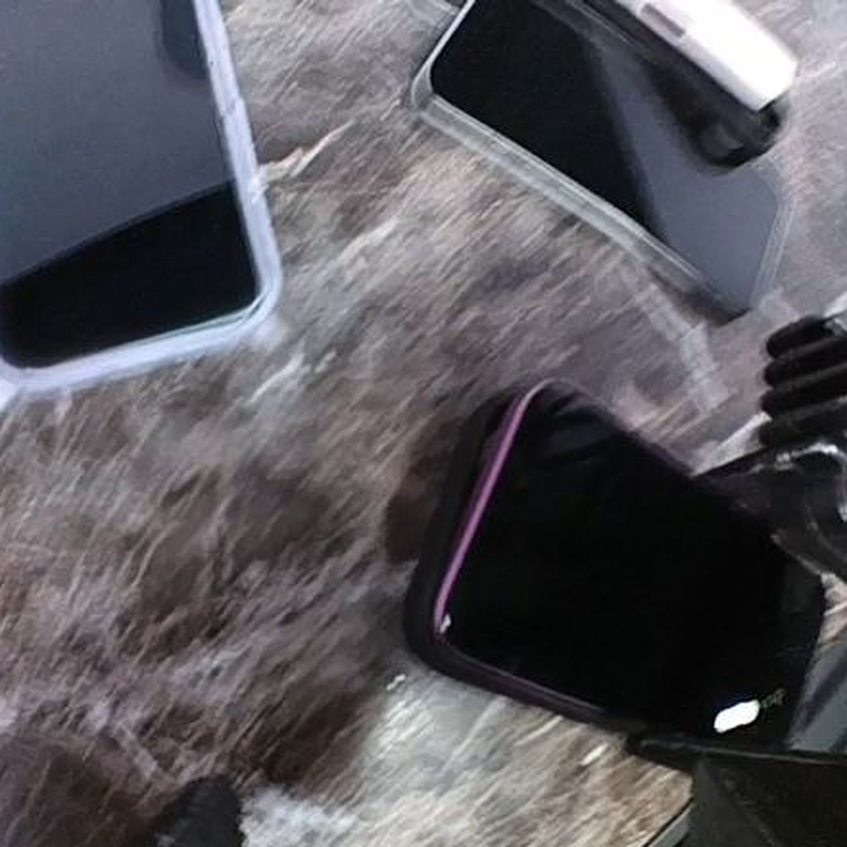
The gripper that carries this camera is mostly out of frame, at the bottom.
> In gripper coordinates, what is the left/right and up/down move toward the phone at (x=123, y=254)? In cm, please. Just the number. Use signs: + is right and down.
(-8.1, -7.6)
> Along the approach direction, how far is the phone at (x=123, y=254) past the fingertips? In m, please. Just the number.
0.084
